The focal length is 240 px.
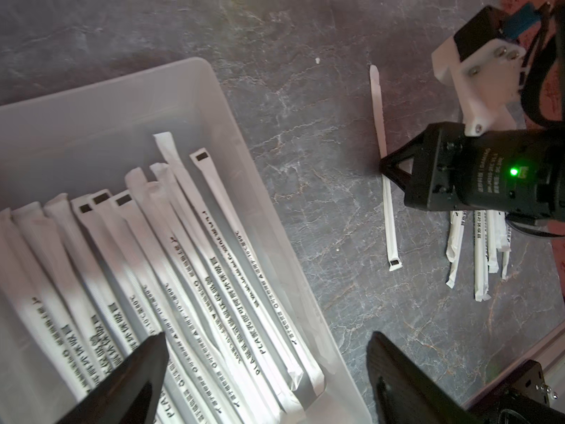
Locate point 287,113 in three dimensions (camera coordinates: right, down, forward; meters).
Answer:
(0.004, -0.099, 0.254)

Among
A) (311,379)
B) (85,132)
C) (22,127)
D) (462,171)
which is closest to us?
(22,127)

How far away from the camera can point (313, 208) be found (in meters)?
0.258

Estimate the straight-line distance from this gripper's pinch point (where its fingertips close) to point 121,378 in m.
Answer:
0.050

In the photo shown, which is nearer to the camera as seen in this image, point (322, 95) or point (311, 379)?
point (311, 379)

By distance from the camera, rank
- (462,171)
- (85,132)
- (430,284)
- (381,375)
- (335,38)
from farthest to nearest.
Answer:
(430,284) → (335,38) → (462,171) → (85,132) → (381,375)

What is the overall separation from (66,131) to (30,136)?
0.020m

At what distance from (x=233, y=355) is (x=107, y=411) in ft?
0.491

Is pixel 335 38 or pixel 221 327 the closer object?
pixel 221 327

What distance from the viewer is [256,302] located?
0.682 feet

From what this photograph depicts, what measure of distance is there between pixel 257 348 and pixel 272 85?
0.788 ft

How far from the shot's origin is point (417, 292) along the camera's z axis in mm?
314

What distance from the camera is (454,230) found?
348 millimetres

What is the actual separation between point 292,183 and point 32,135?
0.678 feet

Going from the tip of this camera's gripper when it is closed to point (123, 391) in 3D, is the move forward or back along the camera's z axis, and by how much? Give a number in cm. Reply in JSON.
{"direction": "back", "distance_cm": 3.0}

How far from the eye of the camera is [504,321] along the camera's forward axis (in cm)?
39.0

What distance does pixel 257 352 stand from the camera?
0.207m

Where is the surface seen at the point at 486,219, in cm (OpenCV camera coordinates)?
(31.1, 1.1, 38.9)

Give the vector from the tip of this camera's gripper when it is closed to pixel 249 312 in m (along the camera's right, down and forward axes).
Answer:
(-0.023, 0.034, 0.115)

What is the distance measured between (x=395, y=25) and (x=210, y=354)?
44.4cm

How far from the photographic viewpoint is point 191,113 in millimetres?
206

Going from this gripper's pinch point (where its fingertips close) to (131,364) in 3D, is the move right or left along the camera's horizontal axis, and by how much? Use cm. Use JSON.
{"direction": "left", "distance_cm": 4.1}

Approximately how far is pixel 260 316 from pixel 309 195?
0.123m

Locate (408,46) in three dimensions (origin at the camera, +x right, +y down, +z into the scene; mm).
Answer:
(178, -223, 354)

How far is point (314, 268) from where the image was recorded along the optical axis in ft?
0.823

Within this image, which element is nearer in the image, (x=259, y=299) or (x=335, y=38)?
(x=259, y=299)

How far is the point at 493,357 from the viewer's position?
37.1 cm
